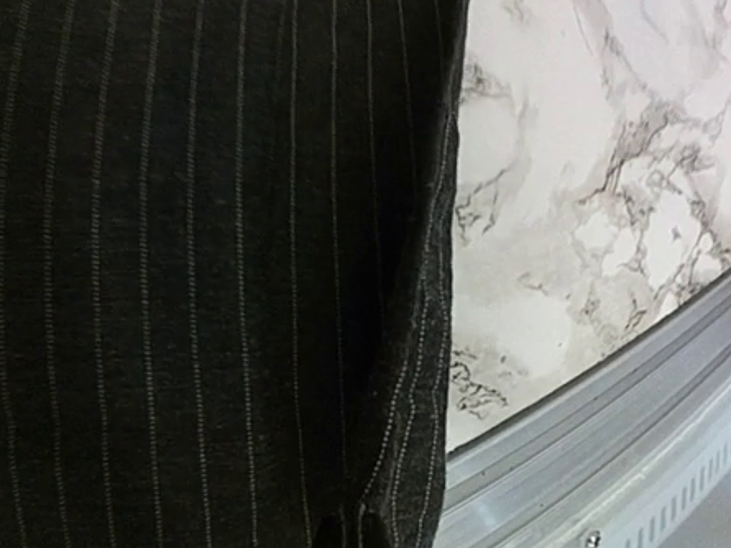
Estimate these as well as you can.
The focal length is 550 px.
### Which is further into the scene, the spot at (409, 442) or the spot at (583, 168)?
the spot at (583, 168)

### Check if the spot at (293, 146) is closer to camera than the spot at (567, 269). Reply YES or NO.
YES

### Quick one: depth of the spot at (176, 33) in inches?
4.9 in

### depth of the spot at (322, 82)
In inches, please.
5.7 in

### I want to know how far the spot at (308, 30) is from the camera. In inches, please.
5.6 in

